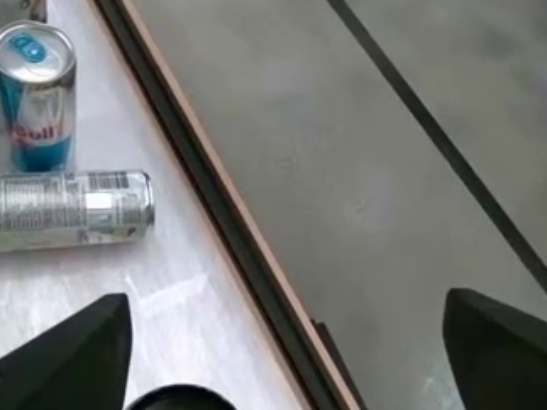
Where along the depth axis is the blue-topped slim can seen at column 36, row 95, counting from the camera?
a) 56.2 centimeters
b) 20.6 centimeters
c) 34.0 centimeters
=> c)
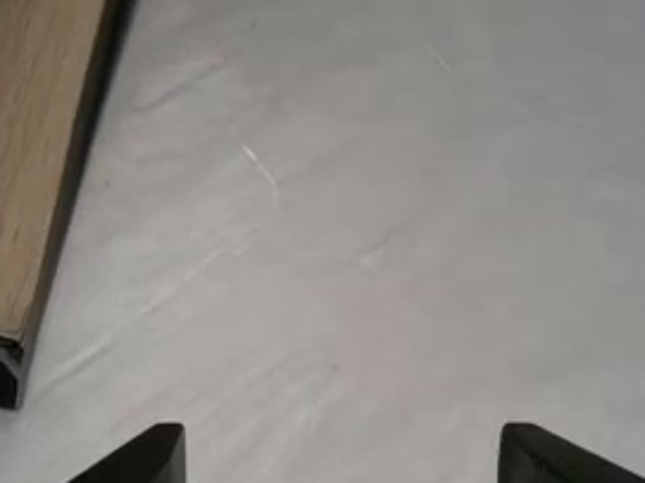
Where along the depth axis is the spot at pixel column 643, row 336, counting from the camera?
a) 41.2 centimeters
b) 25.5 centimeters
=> b)
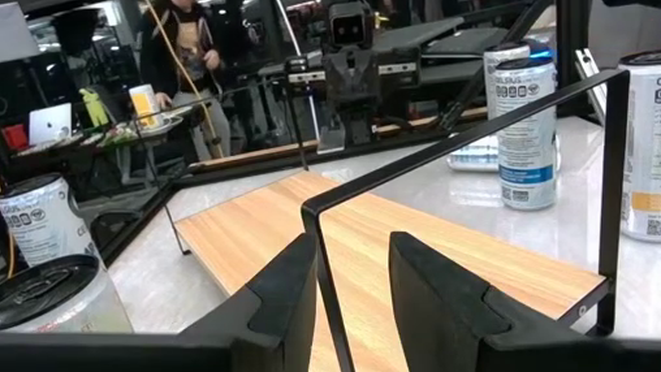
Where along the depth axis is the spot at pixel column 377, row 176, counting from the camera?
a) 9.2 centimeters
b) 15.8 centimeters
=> b)
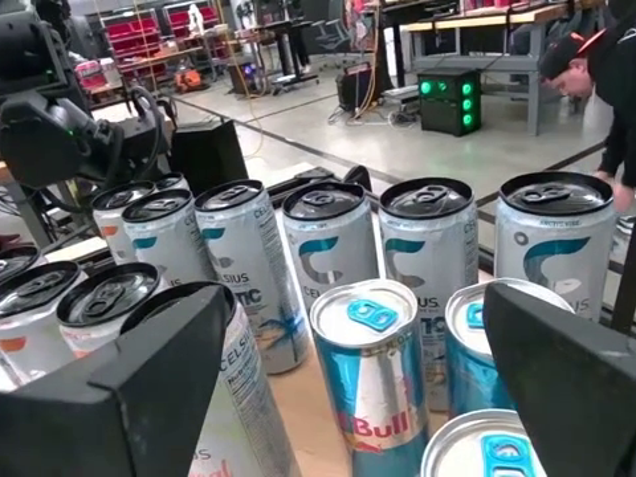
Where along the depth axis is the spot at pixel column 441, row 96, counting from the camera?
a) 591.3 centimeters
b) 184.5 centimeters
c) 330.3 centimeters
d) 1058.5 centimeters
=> c)
